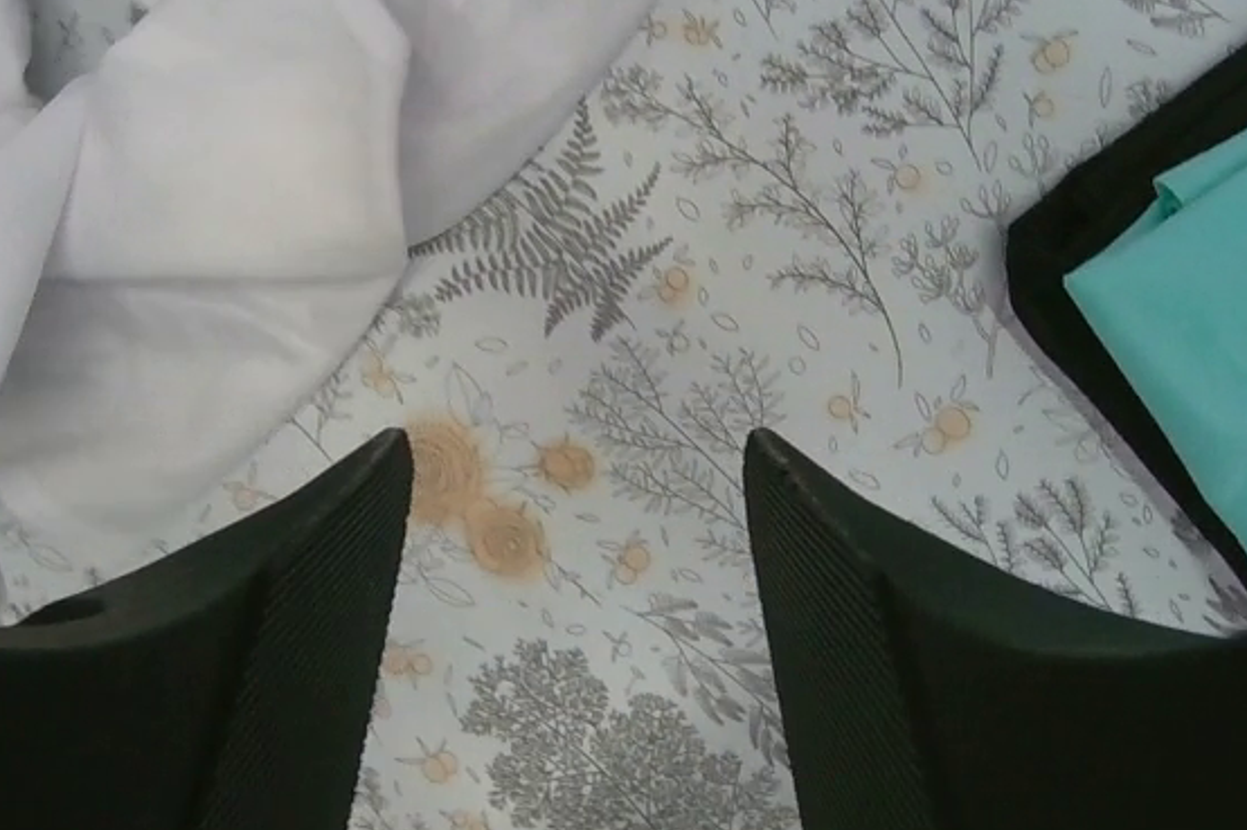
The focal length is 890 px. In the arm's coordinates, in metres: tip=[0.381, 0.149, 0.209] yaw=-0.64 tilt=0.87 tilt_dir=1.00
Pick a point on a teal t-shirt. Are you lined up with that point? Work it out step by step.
Teal t-shirt: at (1216, 302)
Where the gripper would land, going straight down: (627, 381)
Gap right in the image ≈ 0.181 m
Gap up in the image ≈ 0.028 m
Image right, in the arm's axes = (cos(yaw), sin(yaw)) = (cos(-0.64), sin(-0.64)) = (0.802, -0.597)
Image up, in the arm's axes = (-sin(yaw), cos(yaw)) = (0.597, 0.802)
Move = gap right × image right + gap up × image up = 0.181 × (0.802, -0.597) + 0.028 × (0.597, 0.802) = (0.162, -0.086) m
Target = tip + move = (0.381, 0.149) + (0.162, -0.086) = (0.543, 0.063) m
Distance to move = √(0.162² + (-0.086)²) = 0.183 m
Lined up (within 0.02 m)? 0.183 ≥ 0.02, so no
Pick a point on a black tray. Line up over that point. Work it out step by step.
Black tray: at (1079, 268)
Where the gripper would land, going straight down: (627, 381)
Gap right in the image ≈ 0.143 m
Gap up in the image ≈ 0.039 m
Image right, in the arm's axes = (cos(yaw), sin(yaw)) = (cos(-0.64), sin(-0.64)) = (0.802, -0.597)
Image up, in the arm's axes = (-sin(yaw), cos(yaw)) = (0.597, 0.802)
Move = gap right × image right + gap up × image up = 0.143 × (0.802, -0.597) + 0.039 × (0.597, 0.802) = (0.138, -0.054) m
Target = tip + move = (0.381, 0.149) + (0.138, -0.054) = (0.519, 0.095) m
Distance to move = √(0.138² + (-0.054)²) = 0.148 m
Already lined up (within 0.02 m)? 0.148 ≥ 0.02, so no
